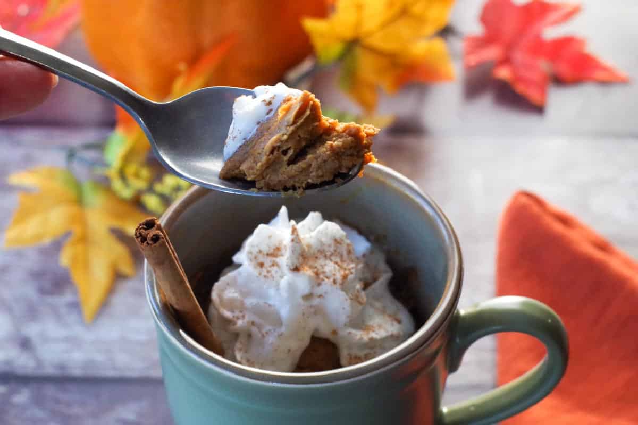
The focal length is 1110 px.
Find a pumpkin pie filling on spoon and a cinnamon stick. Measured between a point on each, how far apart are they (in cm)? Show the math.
Pumpkin pie filling on spoon: pixel (291, 141), depth ≈ 31.9 cm
Cinnamon stick: pixel (175, 282), depth ≈ 31.2 cm
Gap in the image plane ≈ 5.2 cm
Depth gap = 31.9 - 31.2 = 0.7 cm
Total distance = sqrt(gap in the image plane^2 + depth gap^2) = sqrt(5.2^2 + 0.7^2) = 5.2 cm
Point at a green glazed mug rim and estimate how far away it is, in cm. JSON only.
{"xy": [341, 373], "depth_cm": 29.5}
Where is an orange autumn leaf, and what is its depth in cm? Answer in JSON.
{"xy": [82, 227], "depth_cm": 46.5}
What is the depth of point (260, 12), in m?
0.500
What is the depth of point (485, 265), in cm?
45.6
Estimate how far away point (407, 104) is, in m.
0.544
